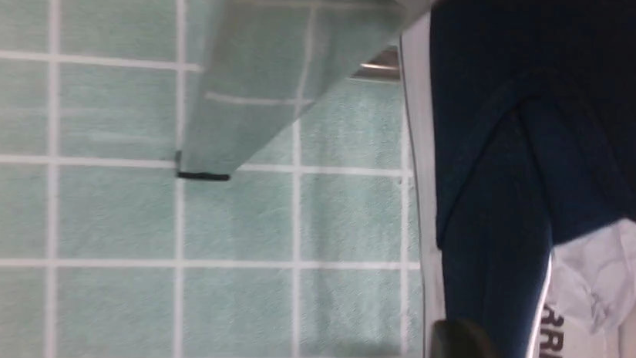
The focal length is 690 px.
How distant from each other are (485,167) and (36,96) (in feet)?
0.577

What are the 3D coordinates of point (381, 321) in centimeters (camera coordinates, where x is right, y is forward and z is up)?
(2.6, 29.0, -6.0)

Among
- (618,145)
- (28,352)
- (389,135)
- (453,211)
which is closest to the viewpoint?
(618,145)

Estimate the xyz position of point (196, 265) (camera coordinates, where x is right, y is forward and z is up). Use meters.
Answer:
(-0.049, 0.276, -0.034)

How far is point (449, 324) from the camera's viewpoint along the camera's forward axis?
11.1cm

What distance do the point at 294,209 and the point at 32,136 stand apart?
0.106 meters

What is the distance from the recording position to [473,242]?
0.605 ft

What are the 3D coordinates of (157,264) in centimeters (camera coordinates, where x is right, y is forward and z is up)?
(-6.3, 27.3, -3.4)

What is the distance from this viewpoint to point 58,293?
10.41 inches

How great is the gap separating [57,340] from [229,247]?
0.075 m

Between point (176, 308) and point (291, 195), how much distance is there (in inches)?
2.55

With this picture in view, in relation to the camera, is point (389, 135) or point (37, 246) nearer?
point (37, 246)

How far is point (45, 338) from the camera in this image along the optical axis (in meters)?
0.263

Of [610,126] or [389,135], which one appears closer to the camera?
[610,126]

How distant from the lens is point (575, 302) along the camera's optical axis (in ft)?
0.701

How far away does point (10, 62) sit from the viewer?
0.265 meters

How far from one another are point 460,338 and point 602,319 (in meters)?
0.127

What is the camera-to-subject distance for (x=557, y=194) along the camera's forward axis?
17.1 cm

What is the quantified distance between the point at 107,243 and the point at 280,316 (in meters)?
0.075

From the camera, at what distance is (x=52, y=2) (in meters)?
0.269

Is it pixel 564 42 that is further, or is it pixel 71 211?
pixel 71 211

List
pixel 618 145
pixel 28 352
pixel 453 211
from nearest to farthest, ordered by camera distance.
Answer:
pixel 618 145 < pixel 453 211 < pixel 28 352

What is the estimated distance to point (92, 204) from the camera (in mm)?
269
